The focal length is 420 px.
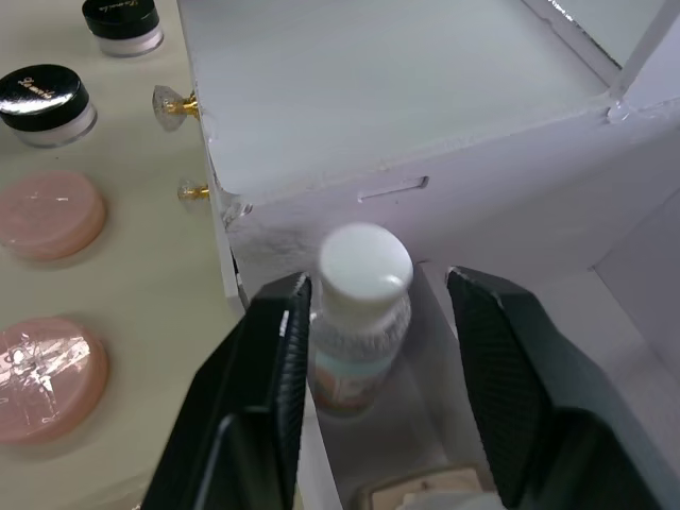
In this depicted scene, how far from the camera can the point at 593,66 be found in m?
0.13

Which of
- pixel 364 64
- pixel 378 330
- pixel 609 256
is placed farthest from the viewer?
pixel 609 256

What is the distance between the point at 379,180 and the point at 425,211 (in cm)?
2.7

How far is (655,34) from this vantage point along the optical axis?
107 millimetres

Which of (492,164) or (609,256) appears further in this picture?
(609,256)

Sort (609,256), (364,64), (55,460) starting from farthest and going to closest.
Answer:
(609,256) > (55,460) > (364,64)

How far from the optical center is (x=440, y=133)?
122mm

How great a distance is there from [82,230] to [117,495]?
0.462 ft

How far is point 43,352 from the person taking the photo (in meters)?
0.19

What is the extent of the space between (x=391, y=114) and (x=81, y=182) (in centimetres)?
21.1

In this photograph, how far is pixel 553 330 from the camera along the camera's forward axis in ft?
0.22

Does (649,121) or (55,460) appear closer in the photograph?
(649,121)

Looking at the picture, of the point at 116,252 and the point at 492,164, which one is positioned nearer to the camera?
the point at 492,164

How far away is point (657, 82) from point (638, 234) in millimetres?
106

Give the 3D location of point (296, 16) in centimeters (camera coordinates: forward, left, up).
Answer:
(15.9, 1.6, 8.9)

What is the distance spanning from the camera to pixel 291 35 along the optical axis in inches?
5.97

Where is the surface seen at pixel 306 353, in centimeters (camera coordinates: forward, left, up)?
(9.0, 0.7, -2.2)

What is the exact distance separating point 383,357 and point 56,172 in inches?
9.41

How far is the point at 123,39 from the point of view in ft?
1.05

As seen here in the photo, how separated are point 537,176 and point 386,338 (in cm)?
7.8

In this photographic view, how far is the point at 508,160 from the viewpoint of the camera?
0.13 meters

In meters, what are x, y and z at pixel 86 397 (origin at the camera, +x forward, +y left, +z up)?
(0.187, 0.115, -0.068)

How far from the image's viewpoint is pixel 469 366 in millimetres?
88
